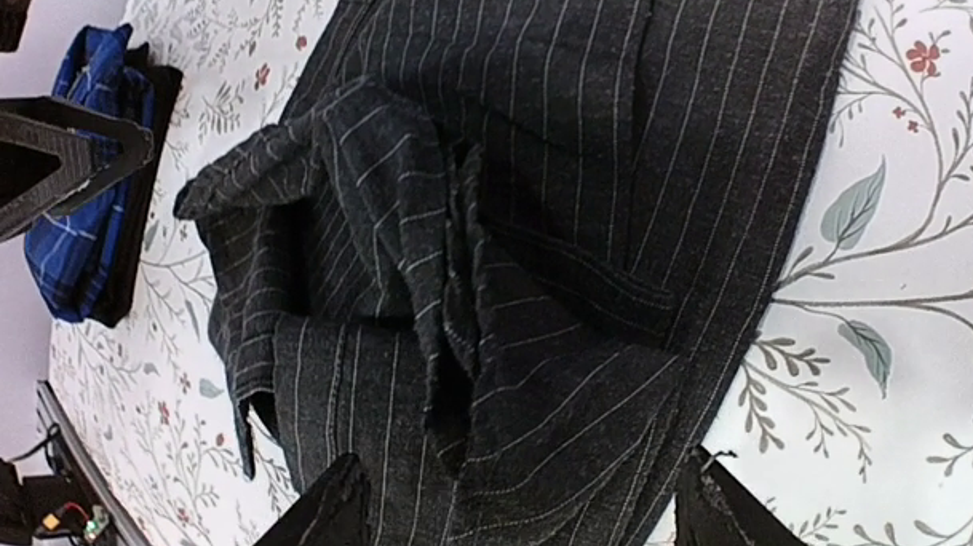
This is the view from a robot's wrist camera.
[request] So if I just push forward from here, do I pass within 29 mm of the cloth near <572, 67>?
[reply] No
[request] Suppose you drive the end effector forward by 50 mm. Would you still come up short of the cloth near <572, 67>?
[reply] Yes
